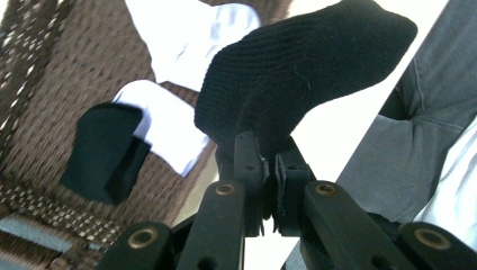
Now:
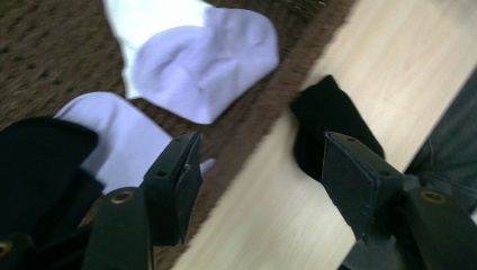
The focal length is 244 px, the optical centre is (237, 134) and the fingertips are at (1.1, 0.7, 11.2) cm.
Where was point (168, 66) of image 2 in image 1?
[181, 56]
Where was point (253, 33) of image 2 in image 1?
[240, 20]
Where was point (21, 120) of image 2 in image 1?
[92, 107]
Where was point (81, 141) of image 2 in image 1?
[132, 116]
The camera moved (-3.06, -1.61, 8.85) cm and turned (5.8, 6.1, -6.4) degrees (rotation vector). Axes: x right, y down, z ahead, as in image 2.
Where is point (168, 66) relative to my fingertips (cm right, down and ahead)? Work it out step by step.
Match in image 1: (181, 56)
Lens distortion: small
With the camera's turn undone = (181, 56) rotated by (-5.8, -6.1, 6.4) degrees = (163, 73)
Disparity in y = 73 − 66 = 7 px, too small to triangulate
Depth ≈ 21.1 cm
Right of the camera = (x − centre x) × depth ÷ focal length = (168 − 237) × 21.1 ÷ 244 = -6.0 cm
Down from the camera = (y − centre y) × depth ÷ focal length = (66 − 134) × 21.1 ÷ 244 = -5.9 cm
From the fingertips = (right, down, depth) − fingertips = (-6.0, -5.9, 21.1) − (1.1, 0.7, 11.2) = (-7.1, -6.6, 9.9) cm
Is that point where the fingertips would close? no
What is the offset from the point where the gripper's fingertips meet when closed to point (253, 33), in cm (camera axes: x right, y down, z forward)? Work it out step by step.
Match in image 1: (240, 20)
Lens distortion: small
With the camera's turn undone = (240, 20) rotated by (-5.8, -6.1, 6.4) degrees = (225, 48)
Disparity in x = 225 − 253 = -28 px
Pixels from centre = 225 − 237 = -12 px
Depth = (focal length × move right − pixels from centre × move ahead) ÷ disparity = (244 × (-3.06) − (-12) × 8.85) ÷ (-28) = (-746.64 − (-106.2)) ÷ (-28) = -640.44 ÷ (-28) = 22.9 cm
Right of the camera = (x − centre x) × depth ÷ focal length = (253 − 237) × 22.9 ÷ 244 = 1.5 cm
Down from the camera = (y − centre y) × depth ÷ focal length = (33 − 134) × 22.9 ÷ 244 = -9.5 cm
From the fingertips = (right, down, depth) − fingertips = (1.5, -9.5, 22.9) − (1.1, 0.7, 11.2) = (0.4, -10.2, 11.7) cm
Is that point where the fingertips would close? no
